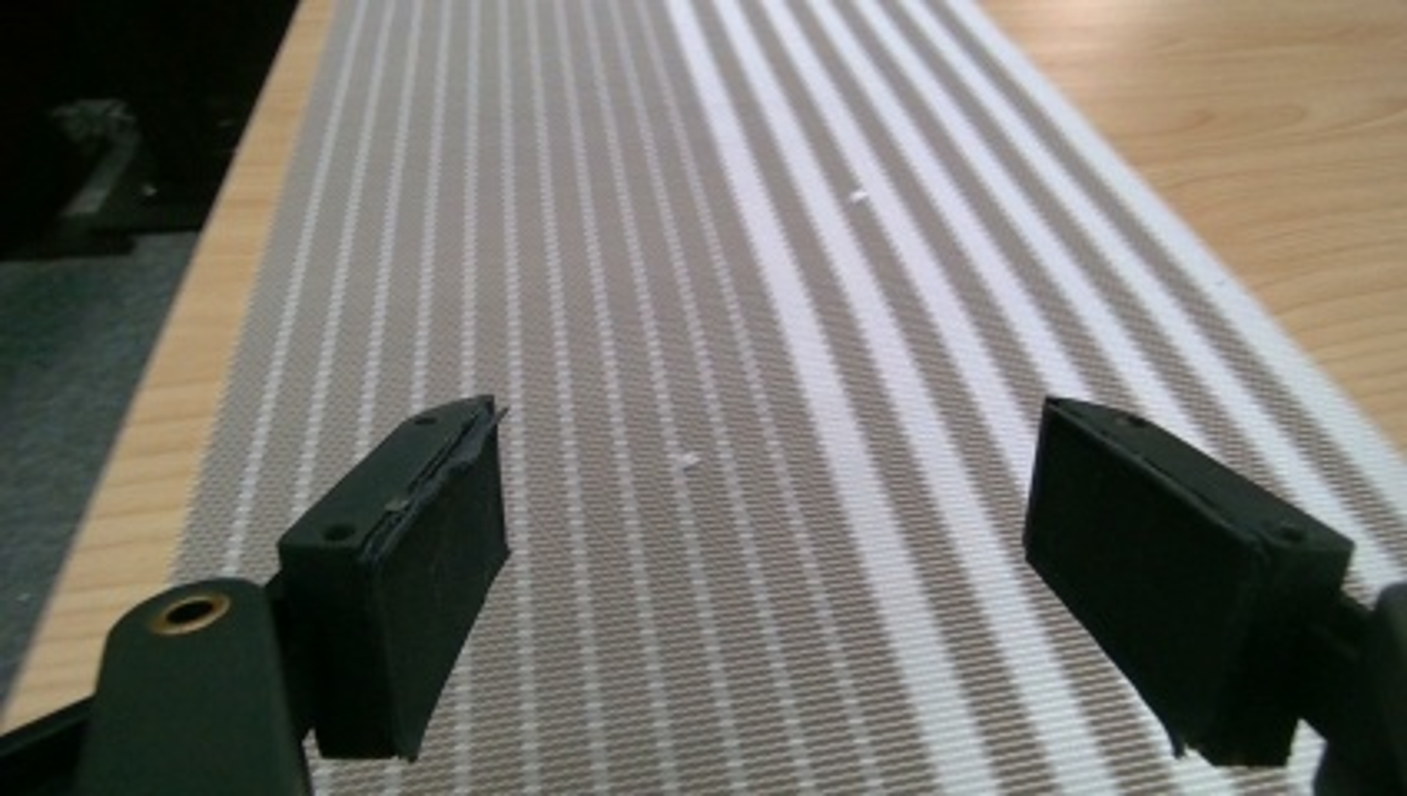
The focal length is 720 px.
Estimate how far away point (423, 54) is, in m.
0.298
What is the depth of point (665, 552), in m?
0.165
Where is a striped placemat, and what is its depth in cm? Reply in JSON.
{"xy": [698, 270], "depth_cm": 22.2}
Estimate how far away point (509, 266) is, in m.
0.221
